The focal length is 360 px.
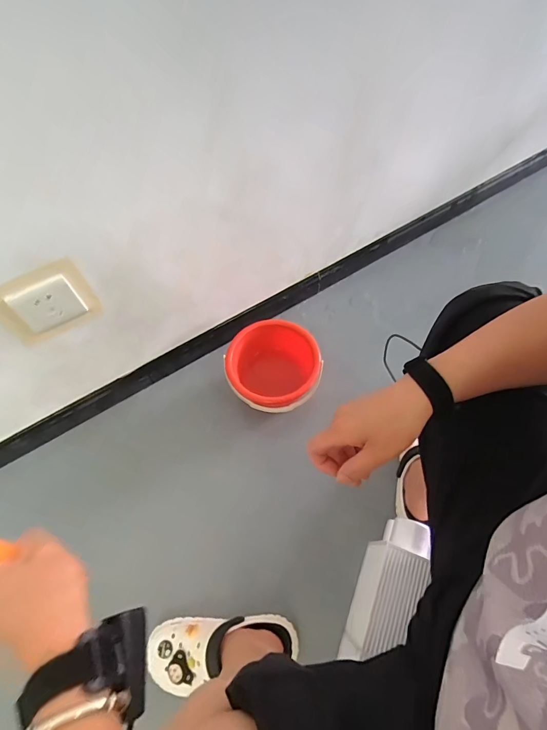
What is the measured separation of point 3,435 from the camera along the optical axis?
736mm

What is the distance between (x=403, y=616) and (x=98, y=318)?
0.681 meters

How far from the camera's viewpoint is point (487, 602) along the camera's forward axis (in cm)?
25.2

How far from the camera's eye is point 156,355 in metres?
0.802

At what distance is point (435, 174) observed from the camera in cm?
85.4

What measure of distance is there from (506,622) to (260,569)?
1.856ft

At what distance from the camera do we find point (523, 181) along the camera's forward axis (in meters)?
1.077

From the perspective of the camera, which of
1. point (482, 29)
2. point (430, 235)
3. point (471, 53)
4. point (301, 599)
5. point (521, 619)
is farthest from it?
point (430, 235)

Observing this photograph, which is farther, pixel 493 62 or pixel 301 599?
pixel 301 599

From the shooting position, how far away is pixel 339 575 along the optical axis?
0.722 metres

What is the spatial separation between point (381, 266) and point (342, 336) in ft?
0.829

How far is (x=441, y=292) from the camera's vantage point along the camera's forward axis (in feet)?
3.600

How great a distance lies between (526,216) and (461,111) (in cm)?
61.9

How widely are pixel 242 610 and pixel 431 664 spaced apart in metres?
0.390

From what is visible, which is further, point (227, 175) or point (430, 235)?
point (430, 235)

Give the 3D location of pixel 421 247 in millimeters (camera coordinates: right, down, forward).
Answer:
(422, -336, 1039)

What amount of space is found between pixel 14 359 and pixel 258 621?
23.78 inches

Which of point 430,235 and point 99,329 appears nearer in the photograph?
point 99,329

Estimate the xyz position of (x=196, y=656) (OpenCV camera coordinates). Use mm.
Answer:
(-121, 458, 572)

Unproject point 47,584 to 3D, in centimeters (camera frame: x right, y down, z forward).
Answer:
(-16.8, 16.3, 27.1)

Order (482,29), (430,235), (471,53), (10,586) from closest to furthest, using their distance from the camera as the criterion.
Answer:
(10,586) → (482,29) → (471,53) → (430,235)

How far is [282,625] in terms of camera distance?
0.620 meters

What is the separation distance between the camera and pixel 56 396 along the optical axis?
73.5 cm
